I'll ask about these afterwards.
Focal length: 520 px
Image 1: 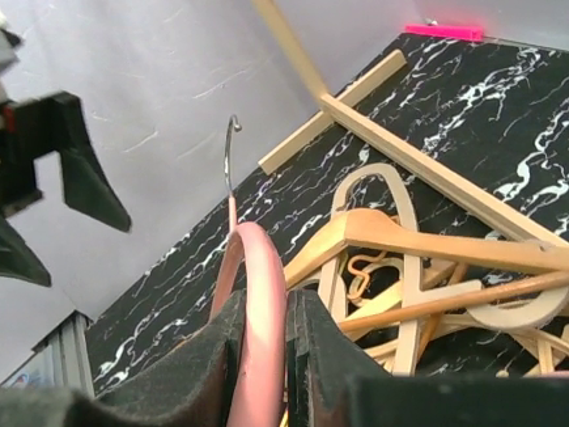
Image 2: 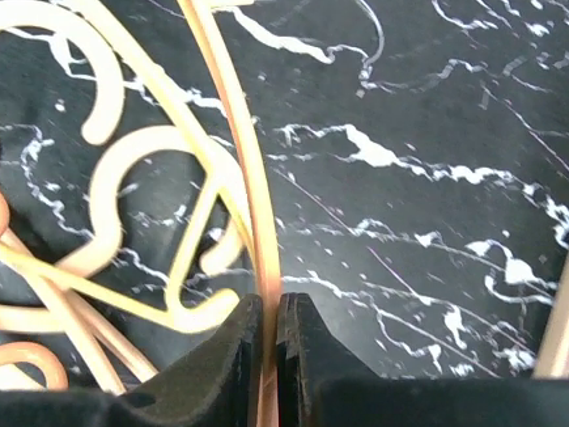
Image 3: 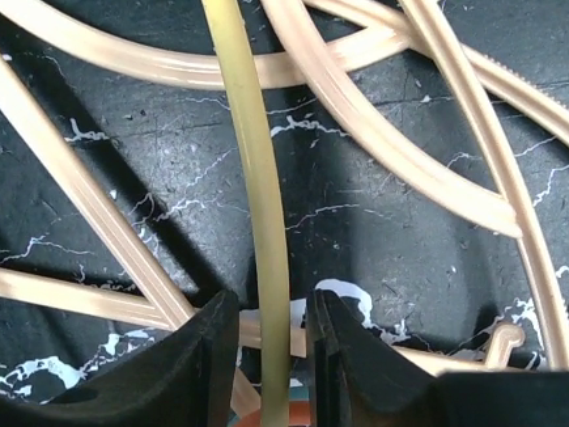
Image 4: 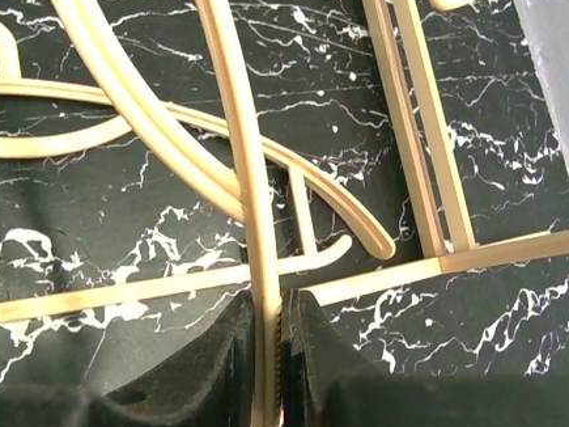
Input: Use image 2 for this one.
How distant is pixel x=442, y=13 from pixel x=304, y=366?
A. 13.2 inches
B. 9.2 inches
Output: B
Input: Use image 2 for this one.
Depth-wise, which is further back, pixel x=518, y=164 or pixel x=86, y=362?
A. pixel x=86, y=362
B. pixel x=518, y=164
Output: B
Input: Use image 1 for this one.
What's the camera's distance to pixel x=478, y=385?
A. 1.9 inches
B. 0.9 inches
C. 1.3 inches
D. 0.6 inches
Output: C
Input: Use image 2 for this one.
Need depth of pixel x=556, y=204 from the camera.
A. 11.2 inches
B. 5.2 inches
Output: A
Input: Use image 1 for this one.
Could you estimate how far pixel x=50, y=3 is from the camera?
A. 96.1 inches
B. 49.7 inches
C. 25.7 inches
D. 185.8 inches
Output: C
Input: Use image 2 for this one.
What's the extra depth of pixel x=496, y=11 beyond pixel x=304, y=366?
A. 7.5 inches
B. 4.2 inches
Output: A
